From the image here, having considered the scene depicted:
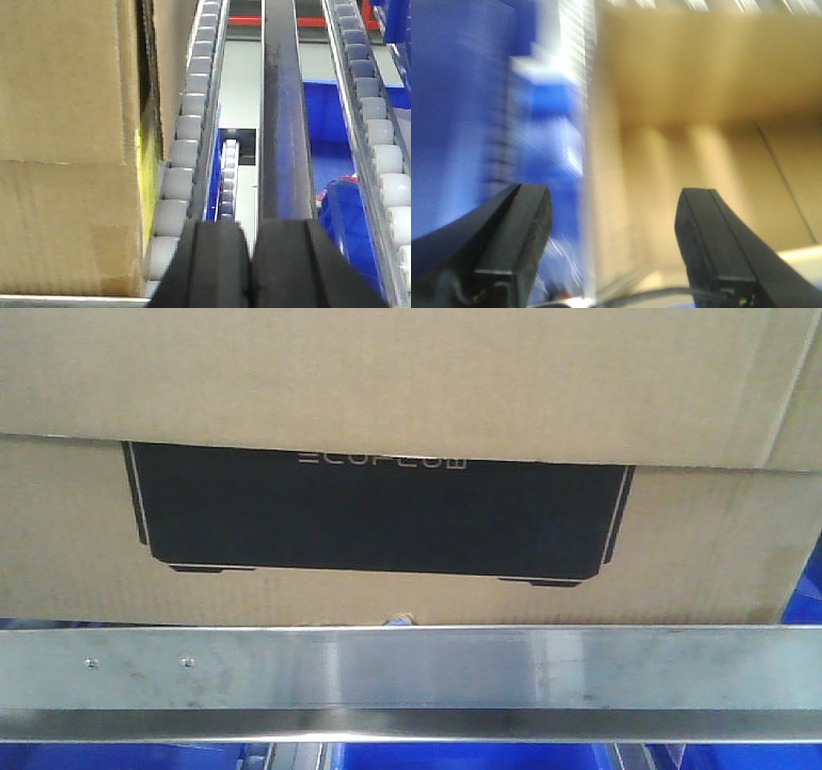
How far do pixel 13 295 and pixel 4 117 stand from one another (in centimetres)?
12.0

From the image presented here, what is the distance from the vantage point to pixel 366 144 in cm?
43.7

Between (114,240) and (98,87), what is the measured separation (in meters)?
0.099

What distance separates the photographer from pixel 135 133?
248mm

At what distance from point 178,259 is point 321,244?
0.026 meters

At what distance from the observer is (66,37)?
0.212 metres

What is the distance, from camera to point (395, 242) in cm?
35.7

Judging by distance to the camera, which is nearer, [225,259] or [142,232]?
[225,259]

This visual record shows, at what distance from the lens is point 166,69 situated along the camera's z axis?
294mm

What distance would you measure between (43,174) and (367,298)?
20.5 centimetres

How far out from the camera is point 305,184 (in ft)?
1.233

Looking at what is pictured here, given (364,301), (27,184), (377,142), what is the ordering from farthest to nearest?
(377,142)
(27,184)
(364,301)

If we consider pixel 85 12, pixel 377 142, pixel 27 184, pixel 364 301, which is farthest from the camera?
pixel 377 142

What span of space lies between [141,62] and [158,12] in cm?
2.5

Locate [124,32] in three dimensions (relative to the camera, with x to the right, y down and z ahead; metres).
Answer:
(-0.033, -0.050, 0.217)

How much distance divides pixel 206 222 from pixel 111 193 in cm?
16.7

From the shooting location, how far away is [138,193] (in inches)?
10.73

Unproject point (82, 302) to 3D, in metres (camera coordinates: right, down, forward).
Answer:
(-0.068, 0.082, 0.310)

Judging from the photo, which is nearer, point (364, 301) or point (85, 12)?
point (364, 301)

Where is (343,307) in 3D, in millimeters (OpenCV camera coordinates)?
(20, 23, 79)

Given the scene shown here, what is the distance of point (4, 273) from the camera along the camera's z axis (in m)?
0.306

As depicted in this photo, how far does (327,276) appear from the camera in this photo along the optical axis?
88 millimetres
